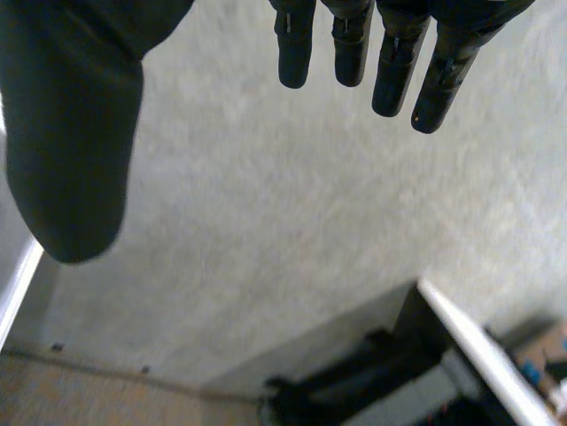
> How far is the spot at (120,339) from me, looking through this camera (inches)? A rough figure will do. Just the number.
38
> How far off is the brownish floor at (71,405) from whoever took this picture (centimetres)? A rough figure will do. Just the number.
87
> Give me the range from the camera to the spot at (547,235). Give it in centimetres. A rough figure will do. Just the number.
115
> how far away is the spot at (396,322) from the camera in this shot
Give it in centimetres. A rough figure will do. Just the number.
126
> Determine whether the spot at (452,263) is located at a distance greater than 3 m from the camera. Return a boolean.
False
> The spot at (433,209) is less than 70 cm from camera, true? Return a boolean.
False
